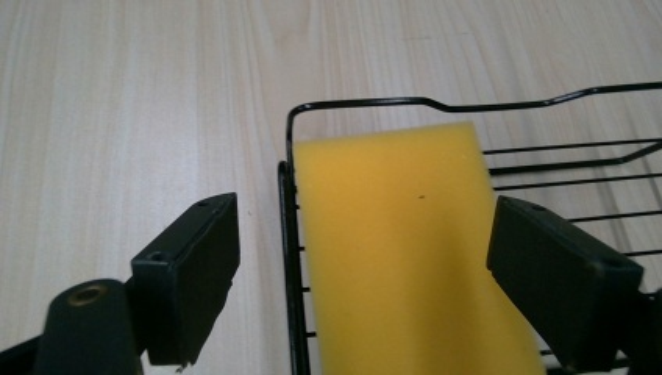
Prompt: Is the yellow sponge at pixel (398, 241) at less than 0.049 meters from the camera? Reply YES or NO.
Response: NO

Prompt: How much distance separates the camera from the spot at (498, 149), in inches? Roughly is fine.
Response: 8 inches

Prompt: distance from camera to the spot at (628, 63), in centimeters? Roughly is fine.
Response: 22 centimeters

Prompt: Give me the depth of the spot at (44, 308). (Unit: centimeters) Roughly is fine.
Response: 17 centimeters

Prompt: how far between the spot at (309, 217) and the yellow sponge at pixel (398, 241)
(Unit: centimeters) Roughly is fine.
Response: 3 centimeters

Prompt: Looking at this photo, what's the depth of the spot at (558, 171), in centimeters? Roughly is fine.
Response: 20 centimeters

